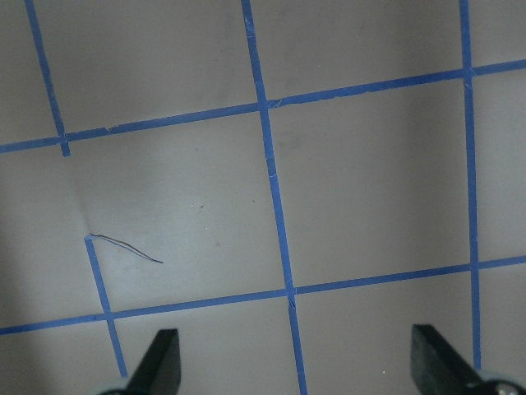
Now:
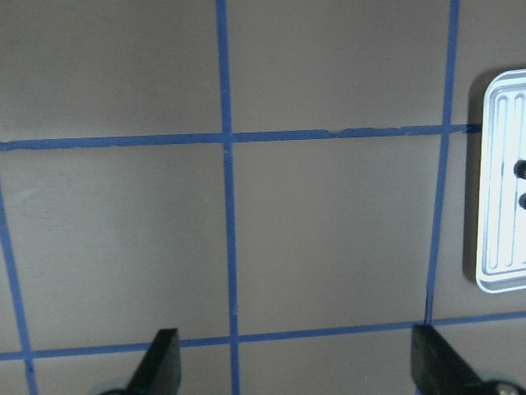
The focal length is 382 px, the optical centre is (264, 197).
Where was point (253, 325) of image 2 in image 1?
[492, 251]
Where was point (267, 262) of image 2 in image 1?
[505, 187]
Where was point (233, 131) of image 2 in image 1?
[473, 65]
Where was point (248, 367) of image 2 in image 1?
[487, 293]
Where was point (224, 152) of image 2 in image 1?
[465, 86]
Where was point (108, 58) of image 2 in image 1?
[363, 14]
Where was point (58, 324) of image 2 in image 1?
[316, 261]
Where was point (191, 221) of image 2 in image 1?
[434, 154]
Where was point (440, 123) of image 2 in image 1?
out of view
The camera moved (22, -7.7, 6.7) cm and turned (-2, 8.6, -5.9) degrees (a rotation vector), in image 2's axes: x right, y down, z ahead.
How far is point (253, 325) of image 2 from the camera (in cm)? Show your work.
Match in image 1: (492, 251)
Lens distortion: small
Corrected for the turn = (492, 251) rotated by (2, -8.6, 5.9) degrees = (414, 253)
Disparity in x = 414 - 253 = 161 px
Pixels from centre = 414 - 264 = 150 px
Depth = (focal length · move right - pixels from centre · move ahead) / disparity = (382 · 22 - 150 · 6.7) / 161 = (8404 - 1005) / 161 = 7399 / 161 = 46.0 cm
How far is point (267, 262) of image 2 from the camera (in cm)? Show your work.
Match in image 1: (505, 187)
Lens distortion: small
Corrected for the turn = (505, 187) rotated by (2, -8.6, 5.9) degrees = (432, 195)
Disparity in x = 432 - 267 = 165 px
Pixels from centre = 432 - 264 = 168 px
Depth = (focal length · move right - pixels from centre · move ahead) / disparity = (382 · 22 - 168 · 6.7) / 165 = (8404 - 1125.6) / 165 = 7278.4 / 165 = 44.1 cm
